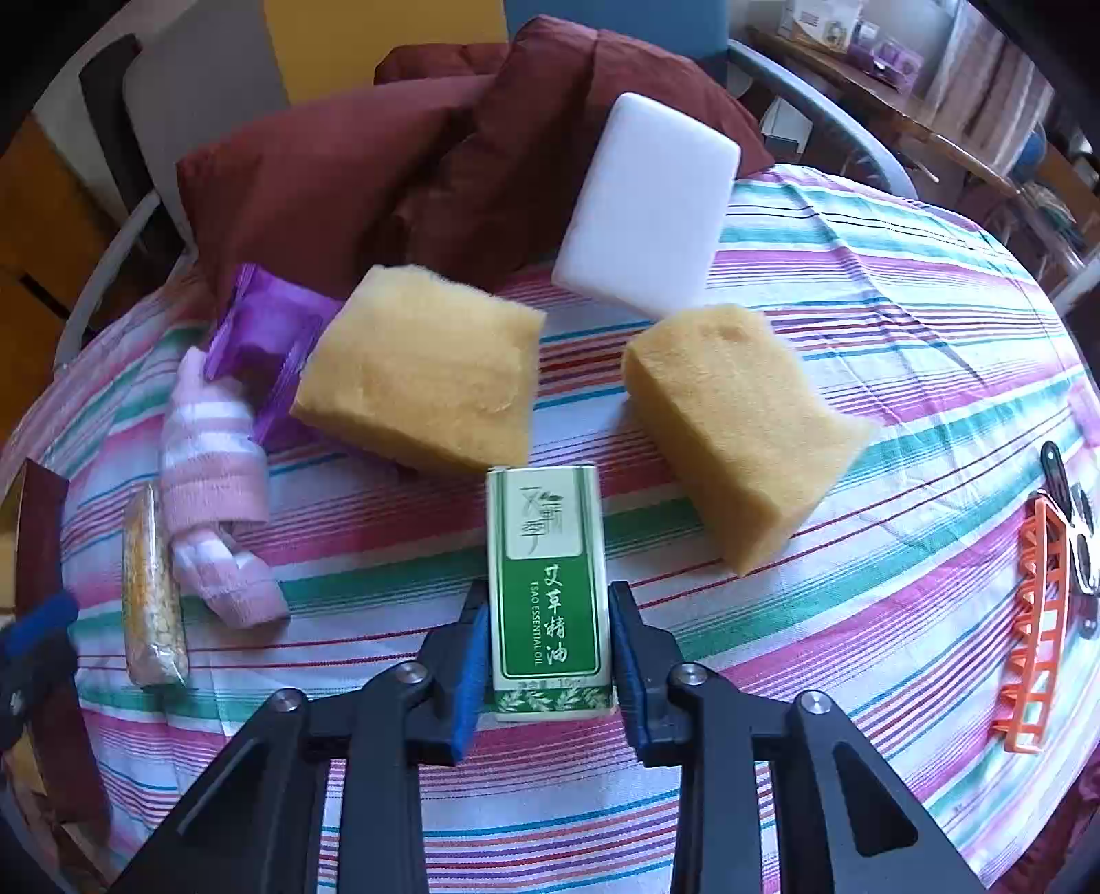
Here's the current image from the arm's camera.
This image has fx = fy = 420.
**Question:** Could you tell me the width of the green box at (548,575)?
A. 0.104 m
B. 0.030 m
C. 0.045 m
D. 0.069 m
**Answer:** B. 0.030 m

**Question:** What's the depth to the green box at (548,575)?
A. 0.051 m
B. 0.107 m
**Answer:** B. 0.107 m

